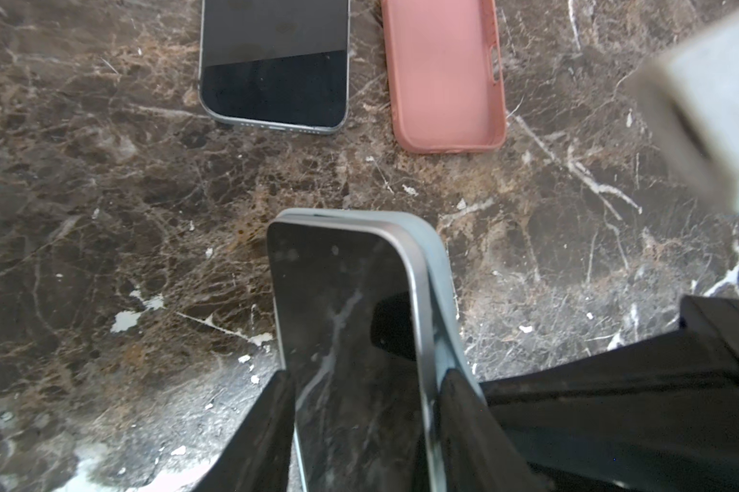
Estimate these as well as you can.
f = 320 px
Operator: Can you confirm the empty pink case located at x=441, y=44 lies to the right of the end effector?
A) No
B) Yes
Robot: B)
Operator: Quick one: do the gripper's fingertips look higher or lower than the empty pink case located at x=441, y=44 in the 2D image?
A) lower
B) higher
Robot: A)
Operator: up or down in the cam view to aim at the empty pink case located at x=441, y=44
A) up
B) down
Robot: A)
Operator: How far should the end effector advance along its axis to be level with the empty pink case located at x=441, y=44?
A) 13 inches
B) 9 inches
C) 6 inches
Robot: C)
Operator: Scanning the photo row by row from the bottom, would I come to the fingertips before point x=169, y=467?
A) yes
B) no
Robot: B)
